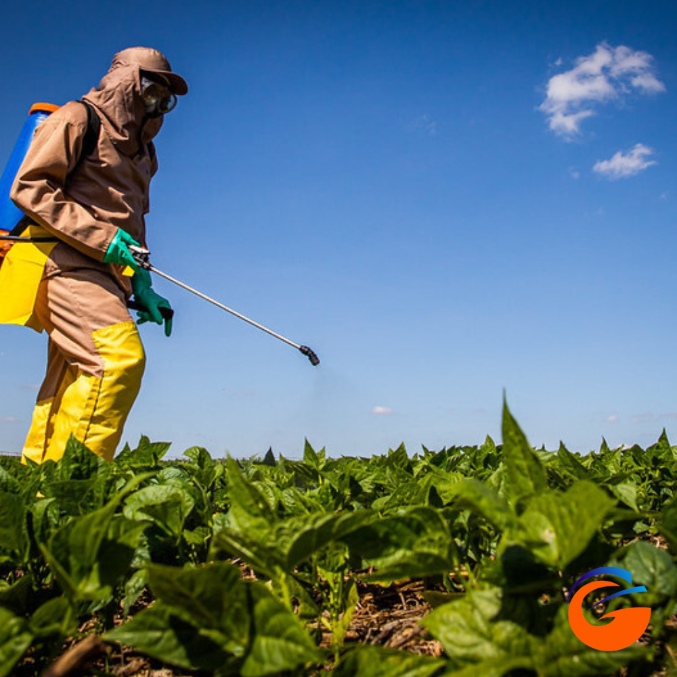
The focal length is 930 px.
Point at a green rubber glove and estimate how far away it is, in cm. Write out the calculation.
Location: (151, 302)
Edge pixels: (135, 273), (169, 335)
Span in pixels = √((169 - 135)² + (335 - 273)²) = 71 px
True span ≈ 27.7 cm
Depth = focal length · true span / span in pixels = 930 · 27.7 / 71 = 362.8 cm
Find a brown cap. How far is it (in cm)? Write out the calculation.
Location: (150, 66)
Edge pixels: (118, 51), (187, 85)
Span in pixels = √((187 - 118)² + (85 - 51)²) = 77 px
True span ≈ 27.5 cm
Depth = focal length · true span / span in pixels = 930 · 27.5 / 77 = 332.1 cm
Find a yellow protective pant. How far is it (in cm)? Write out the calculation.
Location: (84, 365)
Edge pixels: (60, 457), (93, 270)
Span in pixels = √((93 - 60)² + (457 - 270)²) = 190 px
True span ≈ 61.4 cm
Depth = focal length · true span / span in pixels = 930 · 61.4 / 190 = 300.5 cm
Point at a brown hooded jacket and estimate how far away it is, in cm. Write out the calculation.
Location: (99, 173)
Edge pixels: (53, 275), (140, 47)
Span in pixels = √((140 - 53)² + (275 - 47)²) = 244 px
True span ≈ 83.0 cm
Depth = focal length · true span / span in pixels = 930 · 83.0 / 244 = 316.4 cm
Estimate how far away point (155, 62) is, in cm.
332.2
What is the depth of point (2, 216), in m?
3.24
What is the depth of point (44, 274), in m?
3.07
